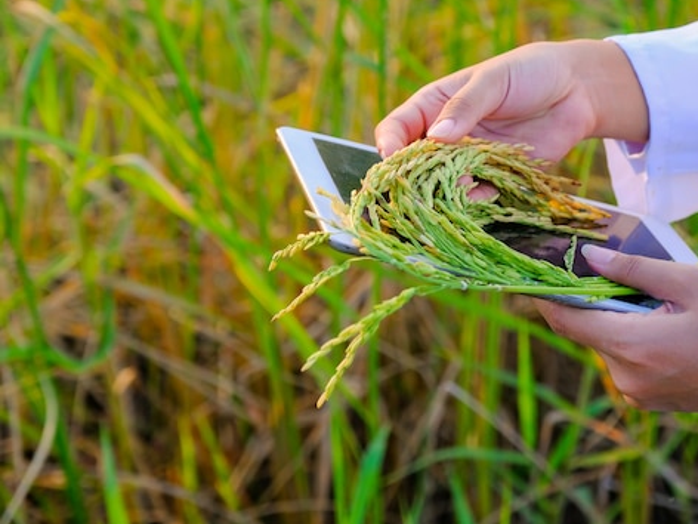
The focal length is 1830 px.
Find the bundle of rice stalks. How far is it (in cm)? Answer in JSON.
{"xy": [462, 242], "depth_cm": 93.0}
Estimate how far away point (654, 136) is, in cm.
114.0
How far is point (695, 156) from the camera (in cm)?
115.5
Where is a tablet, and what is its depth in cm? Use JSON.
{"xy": [357, 157], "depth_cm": 104.4}
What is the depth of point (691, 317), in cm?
93.8
